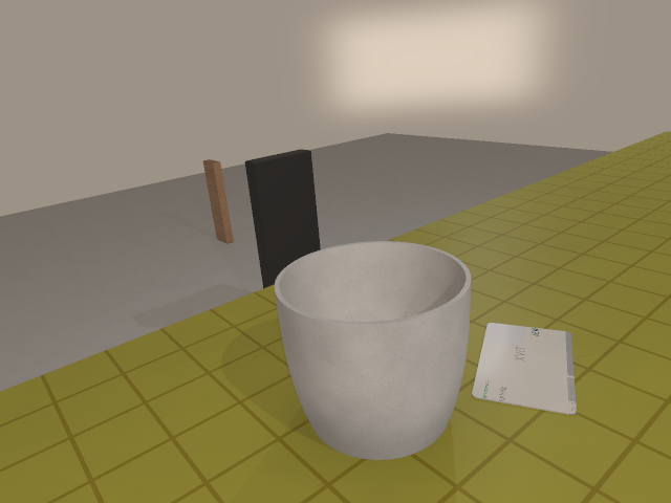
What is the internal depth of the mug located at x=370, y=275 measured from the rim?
roughly 78 mm
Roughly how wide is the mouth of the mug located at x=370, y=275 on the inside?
roughly 93 mm
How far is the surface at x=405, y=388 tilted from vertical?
roughly 4 deg
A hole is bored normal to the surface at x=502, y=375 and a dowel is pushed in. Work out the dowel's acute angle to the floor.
roughly 90 deg
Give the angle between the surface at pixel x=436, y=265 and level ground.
roughly 90 deg
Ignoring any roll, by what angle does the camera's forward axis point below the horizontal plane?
roughly 21 deg
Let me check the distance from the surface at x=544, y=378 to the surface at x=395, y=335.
roughly 134 mm
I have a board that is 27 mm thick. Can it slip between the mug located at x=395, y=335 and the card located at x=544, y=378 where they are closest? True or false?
false
